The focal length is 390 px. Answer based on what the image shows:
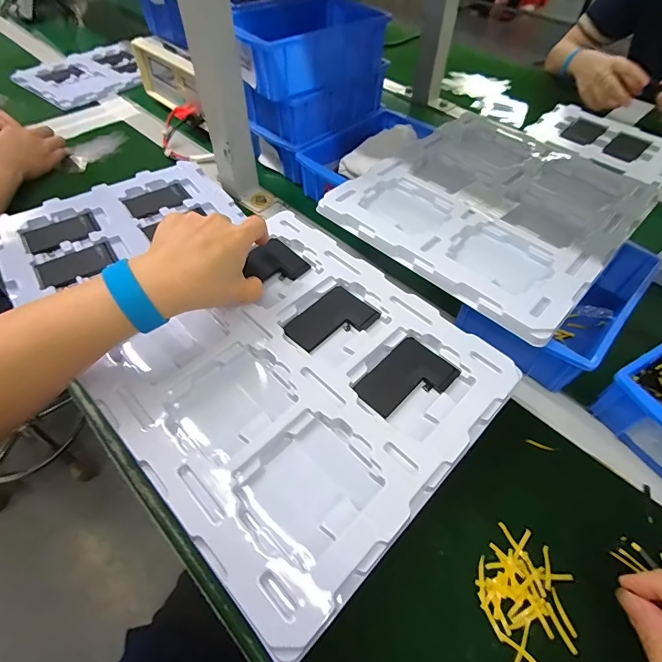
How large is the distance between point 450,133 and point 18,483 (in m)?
1.191

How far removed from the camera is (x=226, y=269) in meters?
0.320

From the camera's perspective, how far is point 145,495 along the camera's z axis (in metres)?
0.321

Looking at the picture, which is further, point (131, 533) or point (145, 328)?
point (131, 533)

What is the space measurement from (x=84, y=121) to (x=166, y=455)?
0.713 metres

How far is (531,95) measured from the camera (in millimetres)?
901

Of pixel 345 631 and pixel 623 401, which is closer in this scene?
pixel 345 631

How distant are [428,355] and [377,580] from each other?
18.4 centimetres

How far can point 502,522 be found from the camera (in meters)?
0.312

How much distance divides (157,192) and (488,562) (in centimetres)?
58.0

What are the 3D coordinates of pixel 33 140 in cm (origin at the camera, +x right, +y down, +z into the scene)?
(-43.2, -27.6, 56.2)

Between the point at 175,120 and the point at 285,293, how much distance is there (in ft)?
1.521

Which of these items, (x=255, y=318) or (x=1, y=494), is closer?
(x=255, y=318)

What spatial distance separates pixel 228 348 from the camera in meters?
0.349

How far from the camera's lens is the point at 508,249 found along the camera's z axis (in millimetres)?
413

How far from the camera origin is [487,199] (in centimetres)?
45.2

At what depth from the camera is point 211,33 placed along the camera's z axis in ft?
1.377

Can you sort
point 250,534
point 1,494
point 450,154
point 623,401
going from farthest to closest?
point 1,494 → point 450,154 → point 623,401 → point 250,534

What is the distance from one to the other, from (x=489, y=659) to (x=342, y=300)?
0.985 ft

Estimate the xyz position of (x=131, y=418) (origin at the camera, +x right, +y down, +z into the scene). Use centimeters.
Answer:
(-15.6, 6.9, 30.3)

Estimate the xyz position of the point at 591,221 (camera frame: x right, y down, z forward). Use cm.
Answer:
(29.7, -12.4, 44.1)

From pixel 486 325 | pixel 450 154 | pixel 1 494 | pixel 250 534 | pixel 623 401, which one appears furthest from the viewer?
pixel 1 494

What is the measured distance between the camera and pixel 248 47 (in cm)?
45.8
